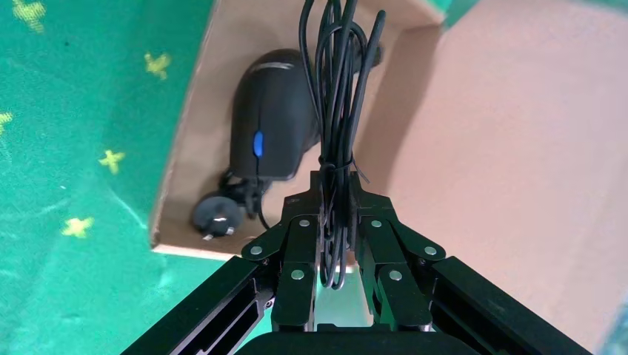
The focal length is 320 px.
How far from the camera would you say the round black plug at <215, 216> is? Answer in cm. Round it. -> Looks like 28 centimetres.
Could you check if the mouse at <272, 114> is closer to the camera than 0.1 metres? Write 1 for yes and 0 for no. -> 0
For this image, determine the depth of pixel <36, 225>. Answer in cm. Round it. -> Its depth is about 22 centimetres.
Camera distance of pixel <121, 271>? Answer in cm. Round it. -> It's 26 centimetres away.
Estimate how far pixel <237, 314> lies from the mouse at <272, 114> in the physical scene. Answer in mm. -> Roughly 192 millimetres.
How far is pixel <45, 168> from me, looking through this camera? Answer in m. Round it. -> Approximately 0.21 metres.
